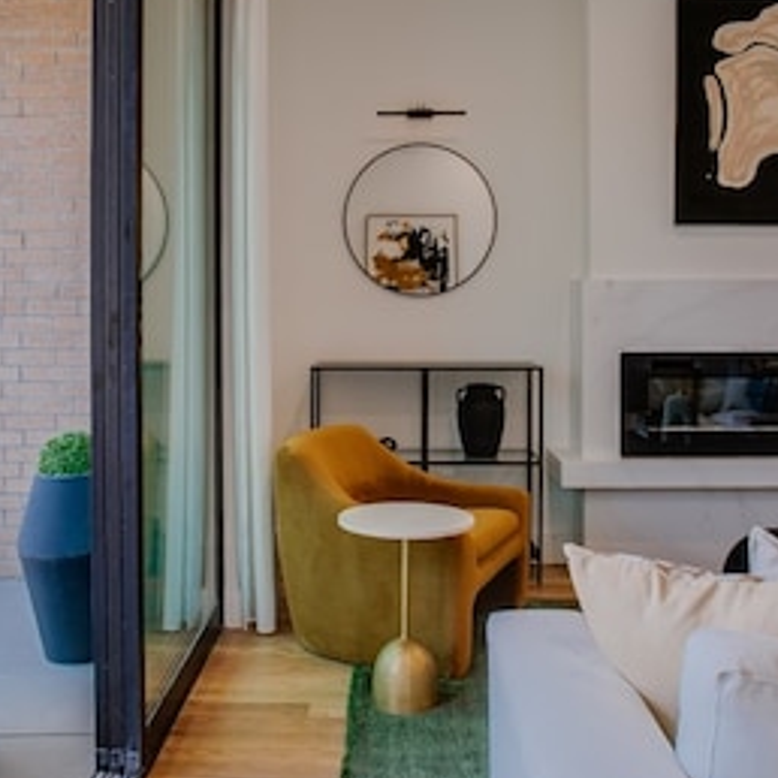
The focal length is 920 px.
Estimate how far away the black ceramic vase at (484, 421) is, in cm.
390.0
